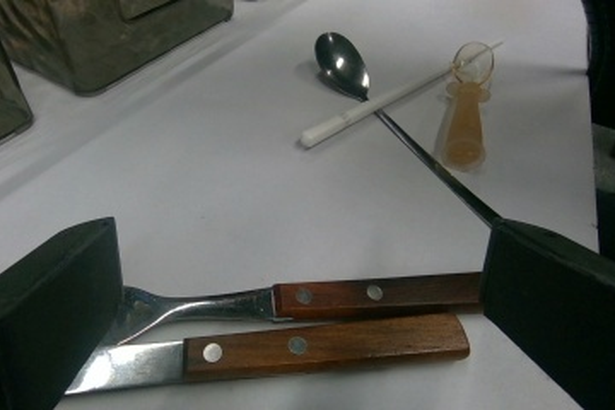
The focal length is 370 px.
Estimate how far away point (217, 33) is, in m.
0.275
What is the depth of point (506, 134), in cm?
22.9
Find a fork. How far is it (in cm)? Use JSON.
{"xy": [368, 298], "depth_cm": 13.5}
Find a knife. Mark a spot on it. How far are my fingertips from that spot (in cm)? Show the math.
Where the fingertips would meet: at (298, 229), depth ≈ 11.4 cm
Knife: at (368, 344), depth ≈ 12.3 cm
Ahead = object depth − fingertip depth = 12.3 − 11.4 = 0.9 cm
Right of the fingertips ≈ 2.4 cm
Down from the fingertips ≈ 3.9 cm
Straight-line distance = √(ahead² + right² + down²) = √(0.9² + 2.4² + 3.9²) = 4.7 cm
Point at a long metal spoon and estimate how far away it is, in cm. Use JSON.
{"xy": [342, 74], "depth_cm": 23.5}
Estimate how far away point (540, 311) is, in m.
0.069
